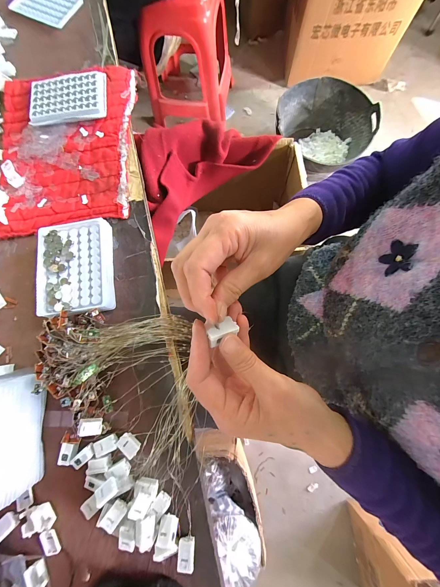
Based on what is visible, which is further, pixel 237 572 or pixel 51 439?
pixel 237 572

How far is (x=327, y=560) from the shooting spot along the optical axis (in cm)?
87.8

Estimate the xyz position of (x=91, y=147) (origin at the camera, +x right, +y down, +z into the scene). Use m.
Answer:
(-0.217, -0.247, 0.398)

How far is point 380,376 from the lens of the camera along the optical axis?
235mm

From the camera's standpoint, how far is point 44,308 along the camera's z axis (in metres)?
0.327

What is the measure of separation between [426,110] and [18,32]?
1729mm

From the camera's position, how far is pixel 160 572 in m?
0.286

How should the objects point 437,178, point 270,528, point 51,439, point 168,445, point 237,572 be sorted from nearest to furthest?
point 437,178 < point 168,445 < point 51,439 < point 237,572 < point 270,528

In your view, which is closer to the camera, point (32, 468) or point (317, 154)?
point (32, 468)

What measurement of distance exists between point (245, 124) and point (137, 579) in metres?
1.601

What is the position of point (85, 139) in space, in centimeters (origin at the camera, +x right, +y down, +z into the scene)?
(-23.1, -26.4, 40.2)

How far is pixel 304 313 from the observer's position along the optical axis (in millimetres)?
382

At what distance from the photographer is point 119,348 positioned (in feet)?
0.989

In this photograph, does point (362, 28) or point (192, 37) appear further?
point (362, 28)

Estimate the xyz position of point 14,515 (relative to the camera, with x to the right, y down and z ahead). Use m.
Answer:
(-0.252, 0.271, 0.300)

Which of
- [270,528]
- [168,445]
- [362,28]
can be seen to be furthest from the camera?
[362,28]

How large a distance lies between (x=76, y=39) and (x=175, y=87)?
1.069 metres

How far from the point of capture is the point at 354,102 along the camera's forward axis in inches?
41.23

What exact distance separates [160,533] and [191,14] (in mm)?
1399

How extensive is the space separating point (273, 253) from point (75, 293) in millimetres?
282

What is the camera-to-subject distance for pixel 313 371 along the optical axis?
1.185 feet

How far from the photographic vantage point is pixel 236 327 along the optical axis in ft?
0.644

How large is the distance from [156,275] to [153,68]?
118.9 cm
